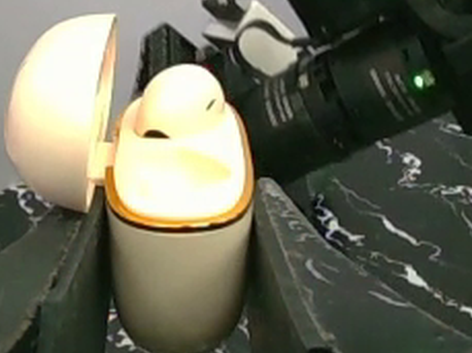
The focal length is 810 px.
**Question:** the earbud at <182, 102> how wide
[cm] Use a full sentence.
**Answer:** The earbud at <182, 102> has a width of 1.4cm.

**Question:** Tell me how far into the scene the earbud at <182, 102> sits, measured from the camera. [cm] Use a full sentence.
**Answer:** In this image, the depth of the earbud at <182, 102> is roughly 12.8cm.

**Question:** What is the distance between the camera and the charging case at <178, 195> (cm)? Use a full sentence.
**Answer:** The z-distance from the camera to the charging case at <178, 195> is 11.5cm.

